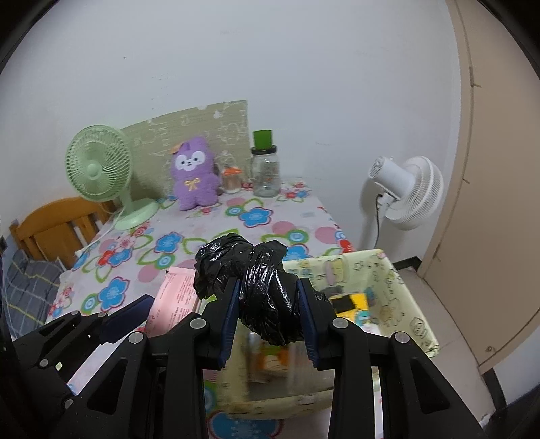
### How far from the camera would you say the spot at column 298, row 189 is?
Measured from the camera, the spot at column 298, row 189 is 0.626 meters away.

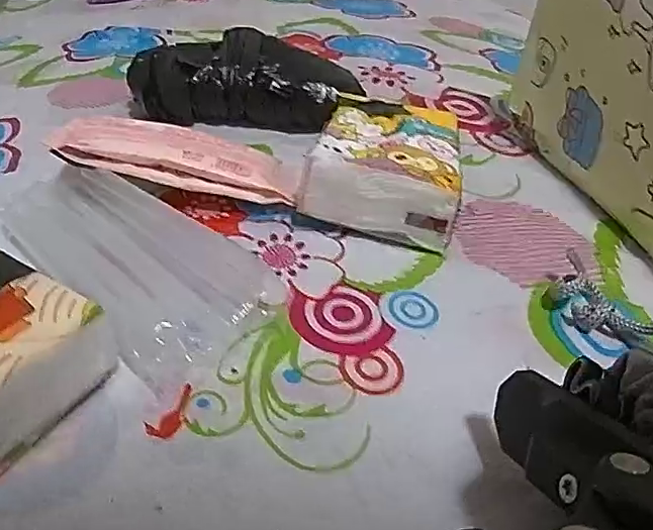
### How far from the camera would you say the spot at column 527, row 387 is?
Measured from the camera, the spot at column 527, row 387 is 0.126 meters away.

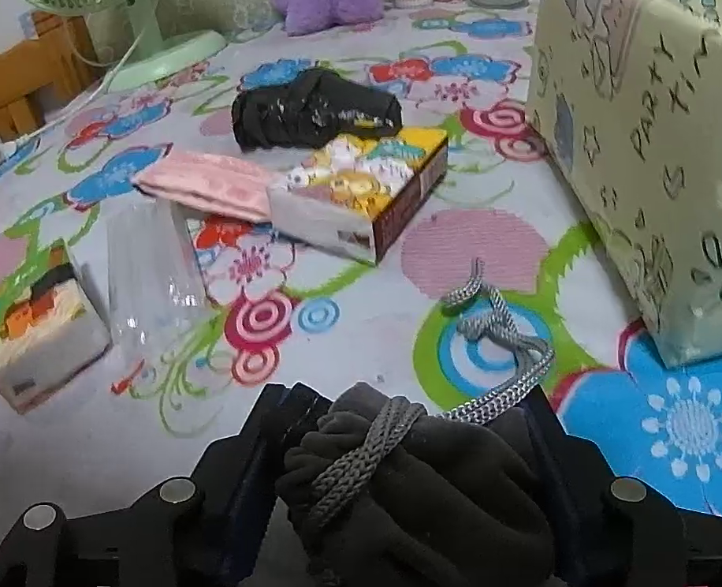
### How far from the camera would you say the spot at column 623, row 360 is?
Measured from the camera, the spot at column 623, row 360 is 0.136 meters away.

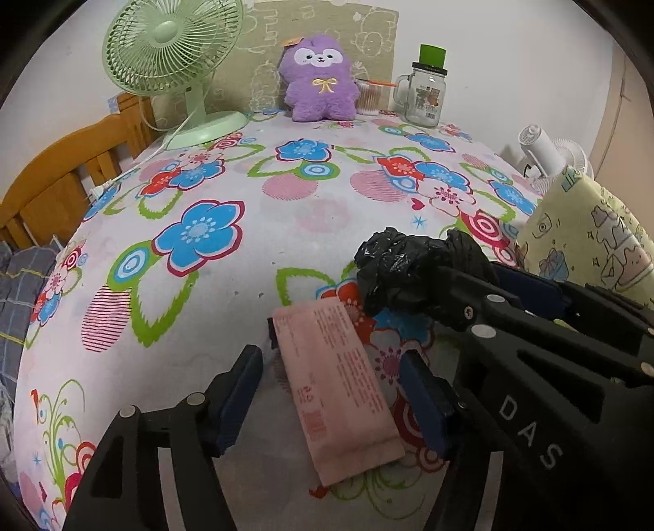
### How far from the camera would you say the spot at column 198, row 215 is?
Measured from the camera, the spot at column 198, row 215 is 0.200 meters away.

